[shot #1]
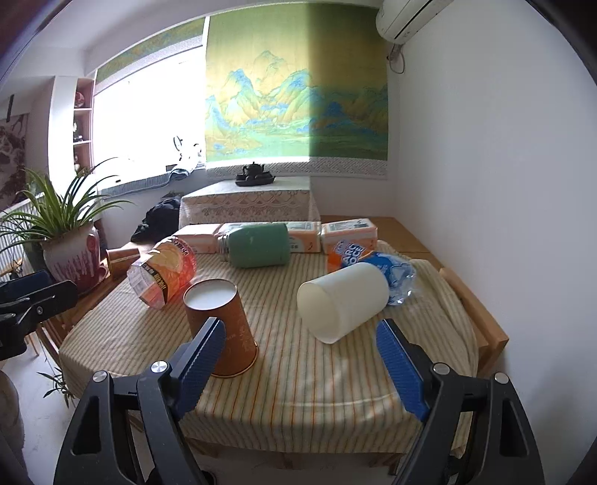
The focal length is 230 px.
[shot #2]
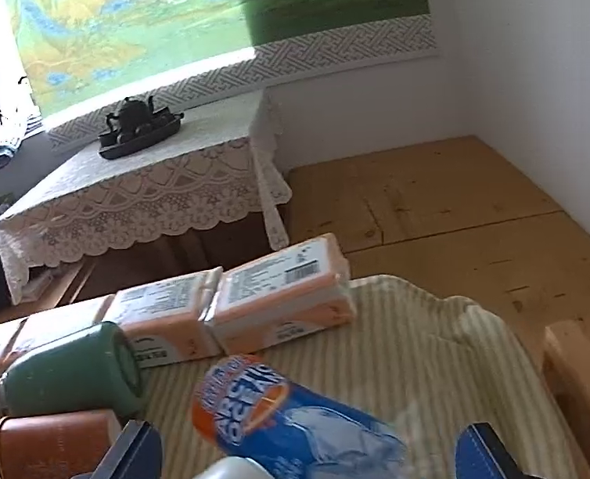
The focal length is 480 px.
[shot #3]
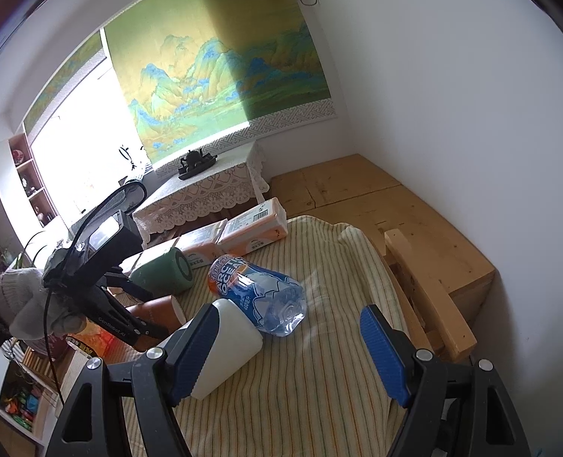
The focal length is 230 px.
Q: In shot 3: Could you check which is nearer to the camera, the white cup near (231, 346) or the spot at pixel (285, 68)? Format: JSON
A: {"answer": "white cup near (231, 346)"}
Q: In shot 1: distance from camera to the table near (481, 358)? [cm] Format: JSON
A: {"answer_cm": 23.8}
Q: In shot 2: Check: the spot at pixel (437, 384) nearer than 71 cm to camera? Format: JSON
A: {"answer": true}
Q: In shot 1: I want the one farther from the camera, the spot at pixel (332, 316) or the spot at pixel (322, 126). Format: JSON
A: {"answer": "spot at pixel (322, 126)"}
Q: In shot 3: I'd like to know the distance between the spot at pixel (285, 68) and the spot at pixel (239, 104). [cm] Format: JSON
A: {"answer_cm": 40.7}
